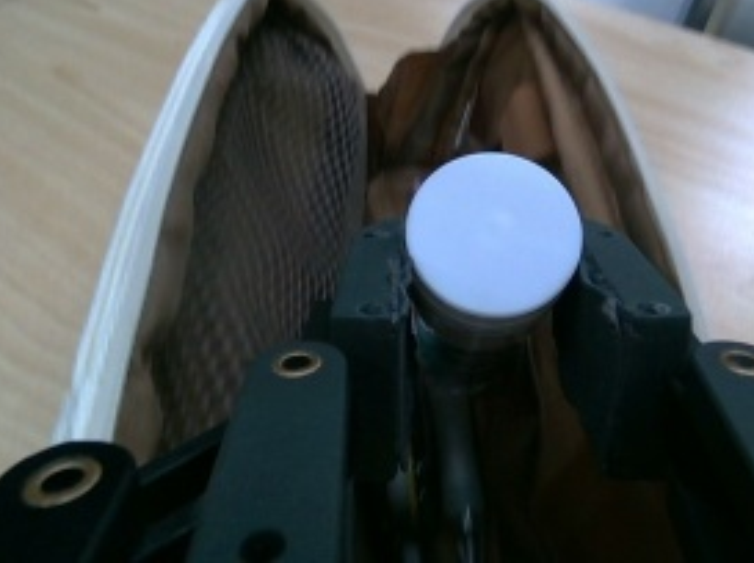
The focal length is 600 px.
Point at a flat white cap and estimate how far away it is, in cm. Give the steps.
Position in the image: (493, 233)
Opposite edges: (414, 268), (580, 226)
Size in pixels = √((580 − 414)² + (268 − 226)²) = 171 px
Real size ≈ 2.5 cm
Depth = focal length × real size ÷ size in pixels = 600 × 2.5 ÷ 171 = 8.8 cm
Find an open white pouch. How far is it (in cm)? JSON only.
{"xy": [175, 216], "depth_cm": 9.8}
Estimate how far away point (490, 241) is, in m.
0.086
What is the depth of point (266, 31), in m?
0.177
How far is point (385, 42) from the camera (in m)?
0.344
